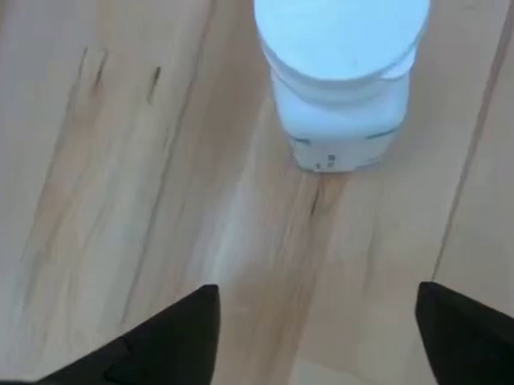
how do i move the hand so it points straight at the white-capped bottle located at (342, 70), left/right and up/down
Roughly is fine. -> Right: 0 in and up: 2 in.
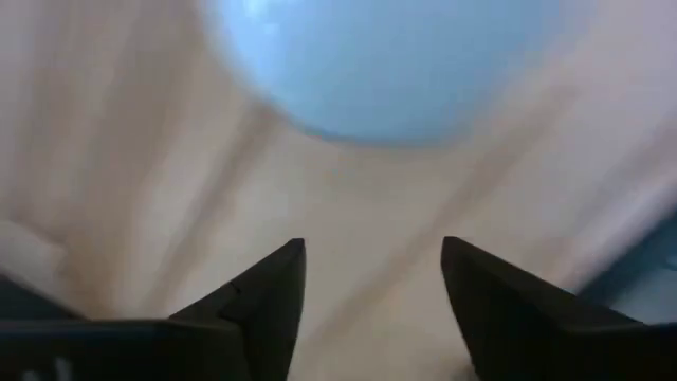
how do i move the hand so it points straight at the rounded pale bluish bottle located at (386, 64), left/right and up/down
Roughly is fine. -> Right: 0 in and up: 2 in.
